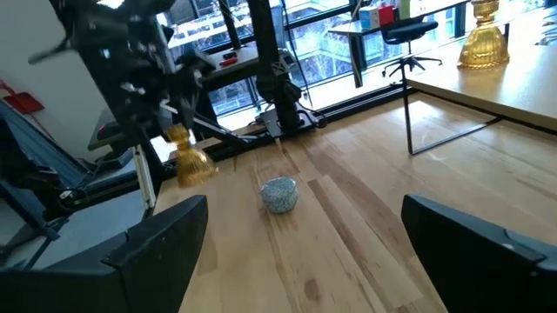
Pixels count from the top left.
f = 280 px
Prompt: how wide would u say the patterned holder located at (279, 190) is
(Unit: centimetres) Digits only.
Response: 5.7

